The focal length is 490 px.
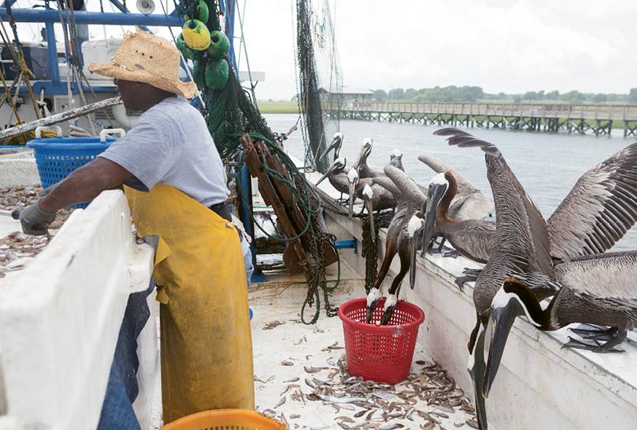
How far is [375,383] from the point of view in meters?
3.86

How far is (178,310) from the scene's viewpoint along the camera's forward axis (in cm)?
261

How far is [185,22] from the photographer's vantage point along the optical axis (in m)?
5.19

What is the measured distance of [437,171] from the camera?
585 centimetres

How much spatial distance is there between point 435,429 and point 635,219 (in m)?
1.92

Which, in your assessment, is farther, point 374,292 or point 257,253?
point 257,253

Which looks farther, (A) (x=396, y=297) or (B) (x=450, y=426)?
(A) (x=396, y=297)

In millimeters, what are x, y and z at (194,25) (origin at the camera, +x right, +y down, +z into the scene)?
(-1237, -1881, 4947)

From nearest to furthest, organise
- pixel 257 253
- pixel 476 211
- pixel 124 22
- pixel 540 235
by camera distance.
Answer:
pixel 540 235 < pixel 476 211 < pixel 257 253 < pixel 124 22

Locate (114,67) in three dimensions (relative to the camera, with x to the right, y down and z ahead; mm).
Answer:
(-1027, -739, 2510)

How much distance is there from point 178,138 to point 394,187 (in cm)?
349

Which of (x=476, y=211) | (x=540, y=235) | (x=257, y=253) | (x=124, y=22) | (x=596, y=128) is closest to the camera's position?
(x=540, y=235)

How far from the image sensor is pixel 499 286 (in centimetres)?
284

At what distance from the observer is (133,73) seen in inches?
98.8

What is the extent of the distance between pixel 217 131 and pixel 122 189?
10.7ft

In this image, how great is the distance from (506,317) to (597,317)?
0.45 meters

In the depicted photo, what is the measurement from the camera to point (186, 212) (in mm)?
2582

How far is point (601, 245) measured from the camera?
3128 millimetres

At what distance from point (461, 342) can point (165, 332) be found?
2.26 metres

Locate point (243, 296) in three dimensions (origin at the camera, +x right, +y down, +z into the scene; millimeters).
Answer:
(-441, 481, 2877)

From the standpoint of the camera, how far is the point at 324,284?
539 cm

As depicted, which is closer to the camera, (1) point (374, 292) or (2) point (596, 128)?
(1) point (374, 292)

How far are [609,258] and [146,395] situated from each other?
9.25 feet
